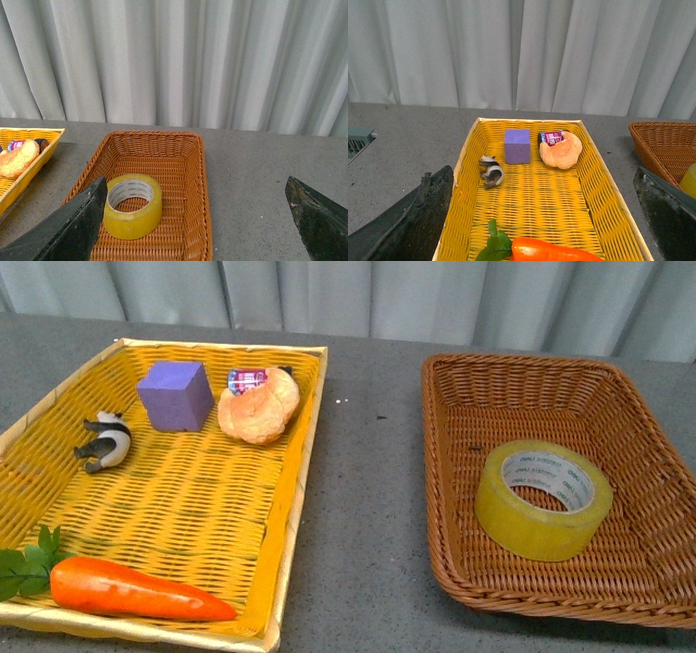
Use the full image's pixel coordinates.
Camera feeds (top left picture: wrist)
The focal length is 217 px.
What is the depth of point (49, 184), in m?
0.49
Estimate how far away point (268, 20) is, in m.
0.56
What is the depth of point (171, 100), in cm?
69.9
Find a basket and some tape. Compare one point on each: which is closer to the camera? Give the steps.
Basket: at (151, 135), depth ≈ 55.5 cm
Tape: at (130, 224), depth ≈ 33.8 cm
Compare the depths: 33.8 < 55.5
Closer to the camera: tape
